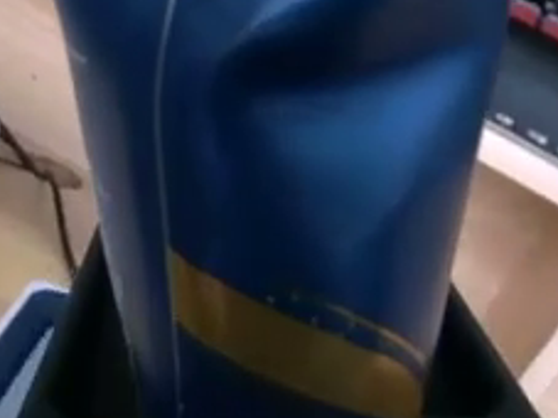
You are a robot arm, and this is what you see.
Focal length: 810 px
Q1. Out of point (x=537, y=25) and point (x=505, y=163), which is closer in? Use a full sentence.
A1. Of the two, point (x=537, y=25) and point (x=505, y=163), the one nearest the camera is point (x=505, y=163).

Q2. Out of point (x=529, y=170) and point (x=532, y=106), which is closer in? Use a full sentence.
A2. Of the two, point (x=529, y=170) and point (x=532, y=106), the one nearest the camera is point (x=529, y=170).

Q3. What's the distance from my viewpoint to point (x=539, y=343)? Use a full sentence.
A3. The distance between the lens and point (x=539, y=343) is 513 millimeters.

Q4. Camera-to-point (x=8, y=146) range? Use a full sentence.
A4. From the lens, point (x=8, y=146) is about 559 millimeters away.

